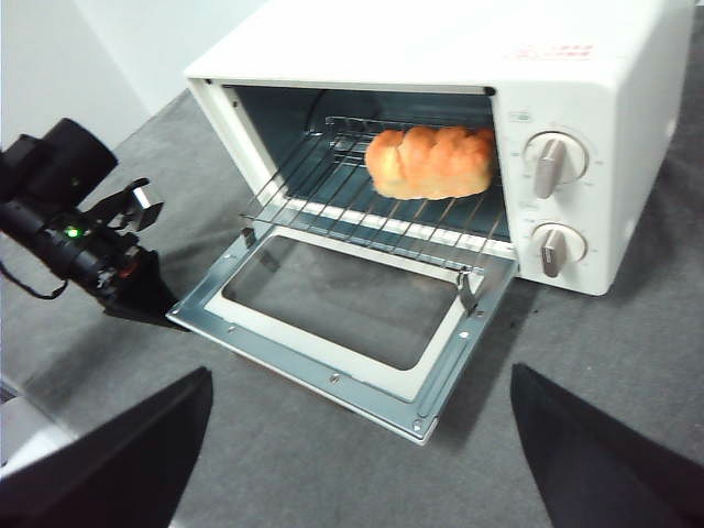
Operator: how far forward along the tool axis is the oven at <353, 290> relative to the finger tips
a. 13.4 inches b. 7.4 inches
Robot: a
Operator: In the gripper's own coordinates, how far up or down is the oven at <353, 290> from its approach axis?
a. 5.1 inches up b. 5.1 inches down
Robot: b
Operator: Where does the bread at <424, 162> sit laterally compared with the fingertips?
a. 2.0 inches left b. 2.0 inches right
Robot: b
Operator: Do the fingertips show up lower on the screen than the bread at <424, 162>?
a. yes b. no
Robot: a
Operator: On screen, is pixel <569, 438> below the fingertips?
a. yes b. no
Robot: a
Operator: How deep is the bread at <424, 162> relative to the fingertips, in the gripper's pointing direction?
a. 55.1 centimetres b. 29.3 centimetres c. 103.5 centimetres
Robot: b
